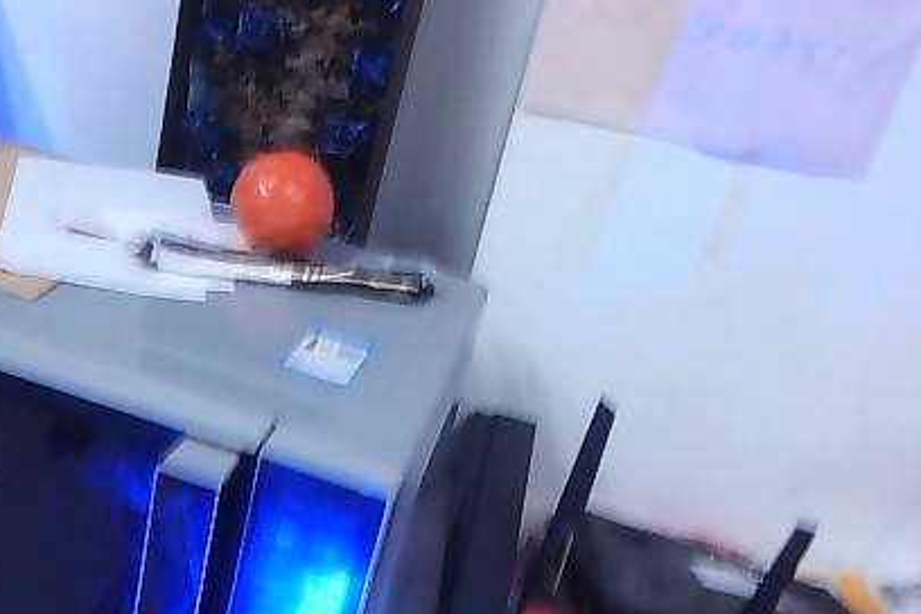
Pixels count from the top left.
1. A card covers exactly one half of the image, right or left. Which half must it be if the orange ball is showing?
right
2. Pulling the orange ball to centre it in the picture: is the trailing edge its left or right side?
left
